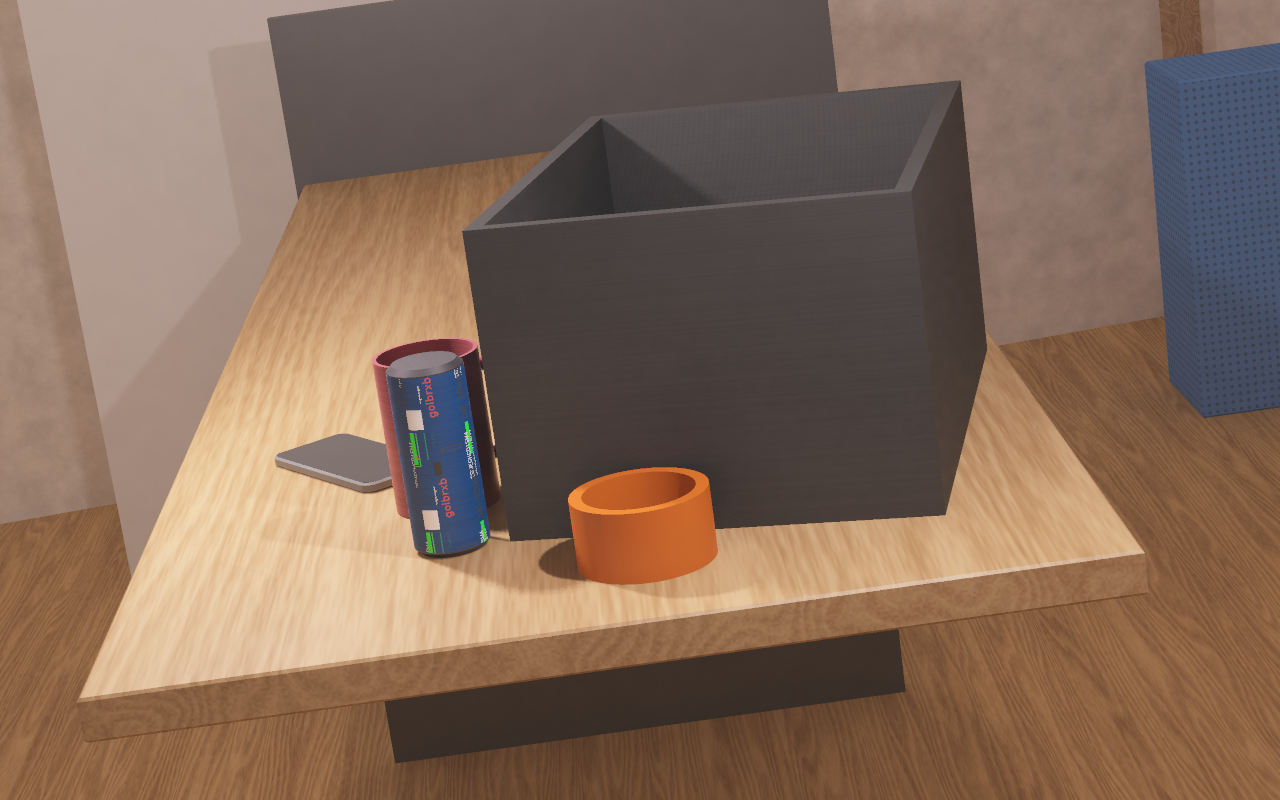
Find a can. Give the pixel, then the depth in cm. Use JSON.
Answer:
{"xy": [438, 454], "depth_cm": 173.1}

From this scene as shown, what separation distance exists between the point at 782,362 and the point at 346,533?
1.168 ft

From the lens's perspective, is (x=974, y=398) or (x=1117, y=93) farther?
(x=1117, y=93)

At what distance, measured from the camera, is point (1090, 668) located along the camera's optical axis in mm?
3424

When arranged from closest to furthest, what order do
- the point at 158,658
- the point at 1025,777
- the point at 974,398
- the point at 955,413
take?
the point at 158,658, the point at 955,413, the point at 974,398, the point at 1025,777

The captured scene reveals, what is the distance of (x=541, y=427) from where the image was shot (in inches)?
68.55

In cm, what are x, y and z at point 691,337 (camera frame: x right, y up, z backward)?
(3.4, 4.1, -170.1)

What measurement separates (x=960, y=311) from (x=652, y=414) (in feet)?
0.96

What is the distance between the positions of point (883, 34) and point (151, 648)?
3348mm

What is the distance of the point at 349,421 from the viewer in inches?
83.60

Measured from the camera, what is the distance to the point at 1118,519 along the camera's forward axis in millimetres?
1651

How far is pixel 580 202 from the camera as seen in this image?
6.509 feet

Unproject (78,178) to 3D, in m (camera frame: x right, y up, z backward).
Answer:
(-0.788, 0.311, -3.611)

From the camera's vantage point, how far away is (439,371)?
171.9 cm

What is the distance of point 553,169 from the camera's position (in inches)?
75.22

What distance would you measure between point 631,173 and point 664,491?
435 millimetres

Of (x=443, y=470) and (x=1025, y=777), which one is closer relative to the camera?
(x=443, y=470)

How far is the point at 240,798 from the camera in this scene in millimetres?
3384
